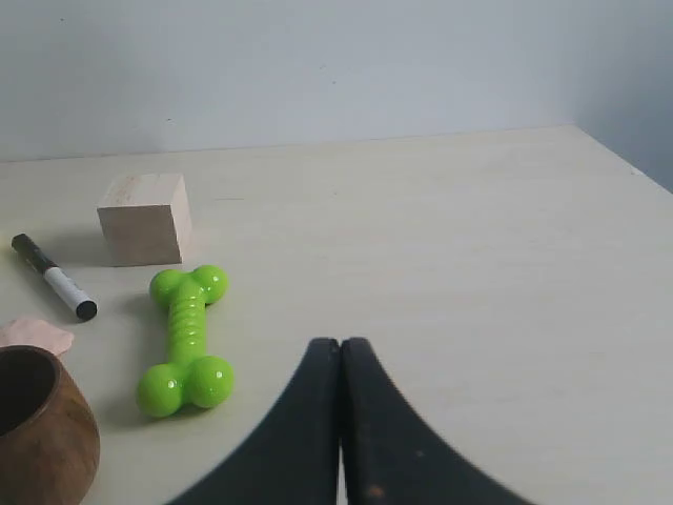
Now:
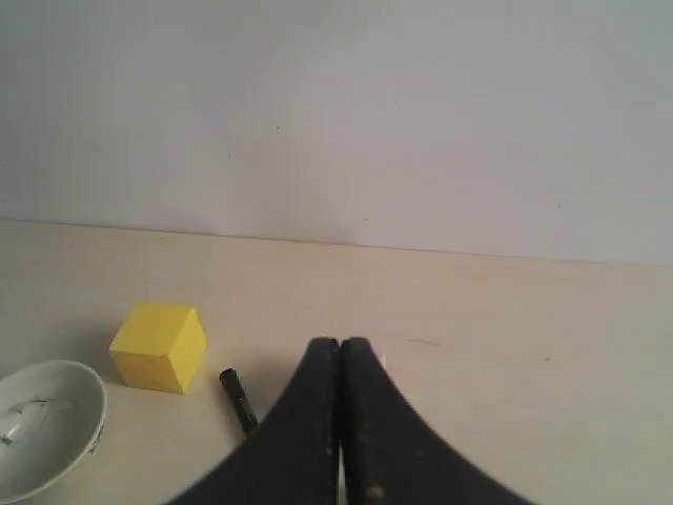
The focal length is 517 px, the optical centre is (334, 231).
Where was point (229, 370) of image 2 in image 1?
[21, 235]
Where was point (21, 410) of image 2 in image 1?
out of view
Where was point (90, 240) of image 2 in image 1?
out of view
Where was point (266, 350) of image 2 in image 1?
[66, 222]
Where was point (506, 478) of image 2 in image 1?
[306, 257]
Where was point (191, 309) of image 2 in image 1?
out of view
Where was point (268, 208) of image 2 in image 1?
[64, 114]
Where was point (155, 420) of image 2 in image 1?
out of view
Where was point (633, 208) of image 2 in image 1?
[394, 74]
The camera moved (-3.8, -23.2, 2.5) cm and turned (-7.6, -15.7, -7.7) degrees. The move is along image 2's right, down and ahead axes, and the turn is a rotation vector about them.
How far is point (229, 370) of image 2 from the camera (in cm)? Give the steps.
In image 1: (21, 235)
Lens distortion: small
With the camera's turn undone = (21, 235) rotated by (7.6, 15.7, 7.7) degrees = (194, 140)
Shift in y = 140 - 370 = -230 px
Pixels from centre = 140 - 231 = -91 px
Depth = (focal length · move down - pixels from centre · move ahead) / shift = (517 · (-23.2) - (-91) · 2.5) / (-230) = (-11994.4 - (-227.5)) / (-230) = -11766.9 / (-230) = 51.2 cm
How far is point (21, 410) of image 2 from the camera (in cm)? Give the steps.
In image 1: out of view, so can't triangulate
Depth by eye ≈ 47.5 cm
